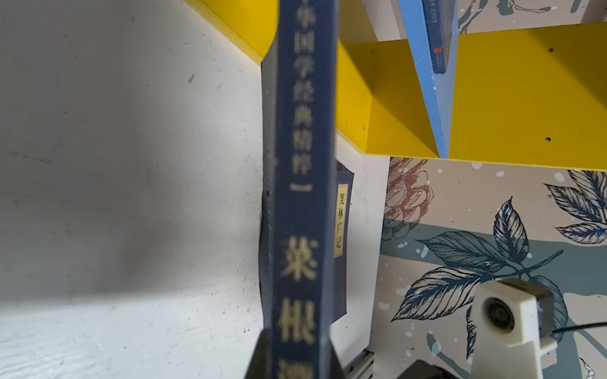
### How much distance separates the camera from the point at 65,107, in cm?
Around 14.8 centimeters.

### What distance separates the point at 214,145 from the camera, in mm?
Around 243 millimeters.

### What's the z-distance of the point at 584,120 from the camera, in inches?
Around 18.1 inches.

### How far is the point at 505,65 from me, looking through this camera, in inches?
Around 19.9 inches.

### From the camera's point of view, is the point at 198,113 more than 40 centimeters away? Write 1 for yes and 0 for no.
0

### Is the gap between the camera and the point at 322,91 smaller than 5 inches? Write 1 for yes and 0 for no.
1

